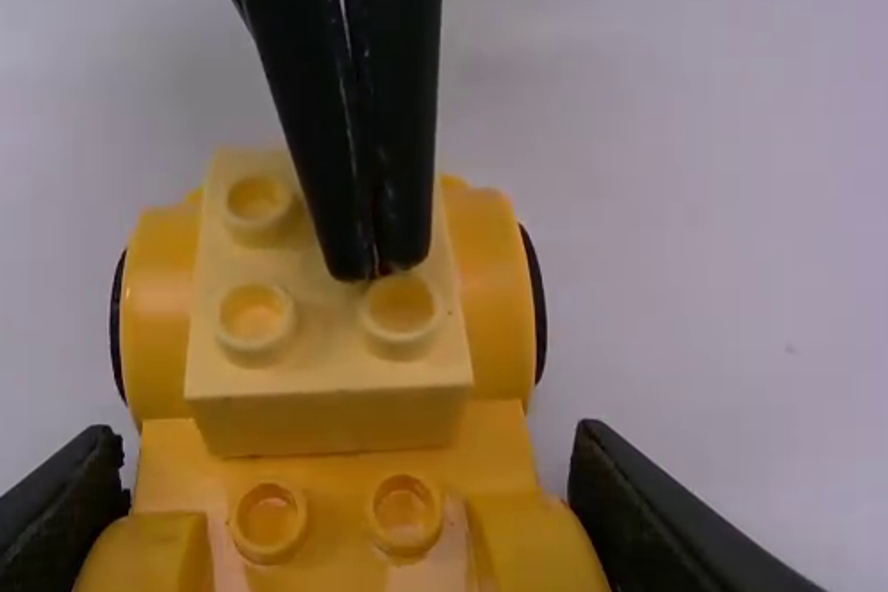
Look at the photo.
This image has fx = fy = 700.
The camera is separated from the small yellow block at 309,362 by 78 millimeters.
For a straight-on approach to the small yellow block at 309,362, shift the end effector 5 millimeters left and 23 millimeters up.
